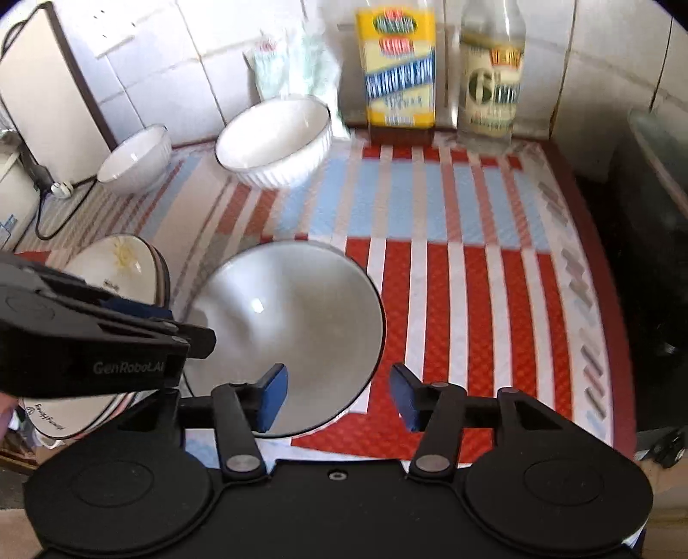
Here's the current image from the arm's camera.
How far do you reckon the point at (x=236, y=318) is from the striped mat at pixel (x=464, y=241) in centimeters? 18.8
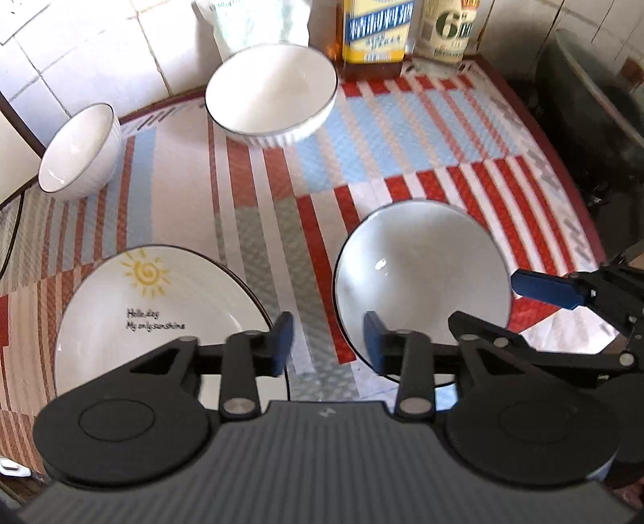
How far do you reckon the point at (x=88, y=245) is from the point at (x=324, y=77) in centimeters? 28.5
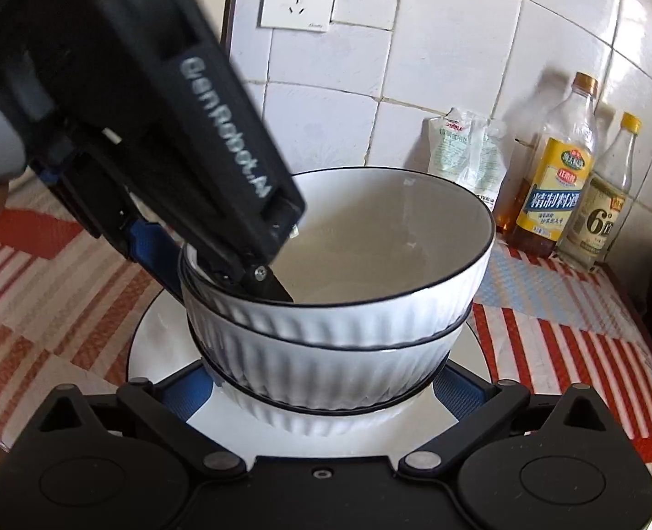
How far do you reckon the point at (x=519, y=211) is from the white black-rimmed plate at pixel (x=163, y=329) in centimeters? 42.4
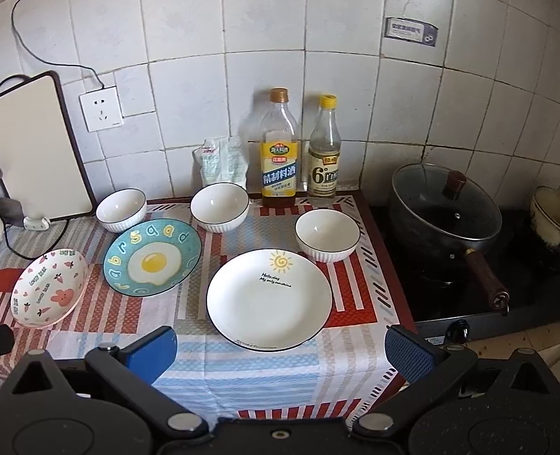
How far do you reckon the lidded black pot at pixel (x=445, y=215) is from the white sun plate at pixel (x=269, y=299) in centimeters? 35.4
